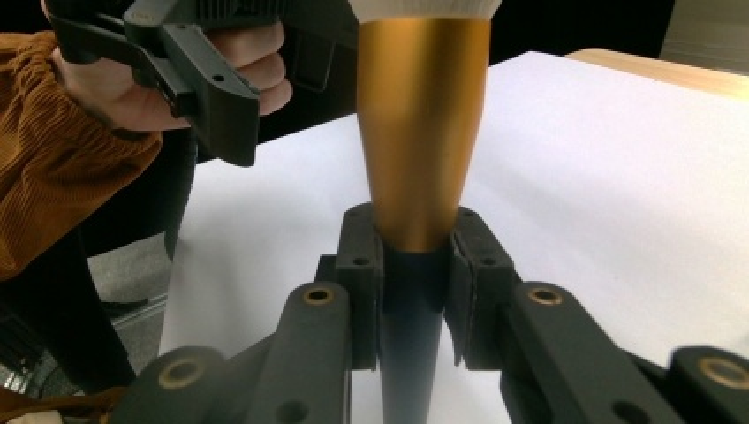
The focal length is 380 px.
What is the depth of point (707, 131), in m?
0.302
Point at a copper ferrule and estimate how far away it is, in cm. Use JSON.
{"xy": [423, 53], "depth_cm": 6.5}
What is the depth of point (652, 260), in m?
0.218
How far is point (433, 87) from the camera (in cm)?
6.8
